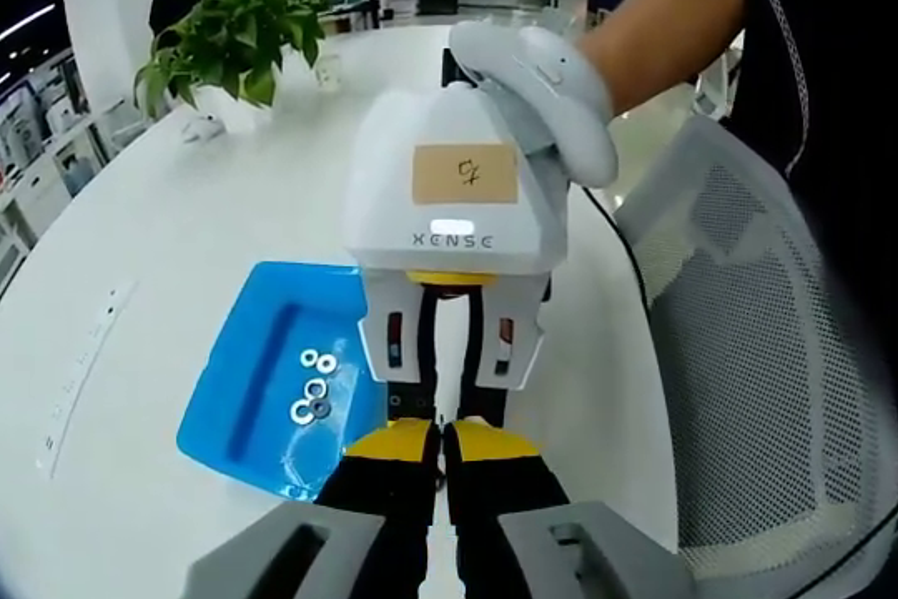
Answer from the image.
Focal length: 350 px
Along the image's vertical axis, the tan label is displaced from the blue container at x=238, y=428 in this direction: up.
toward the tan label, the camera-relative depth direction for the blue container at x=238, y=428: closer
Which way the blue container at x=238, y=428 moves to reach the tan label, left or right in the image: right.
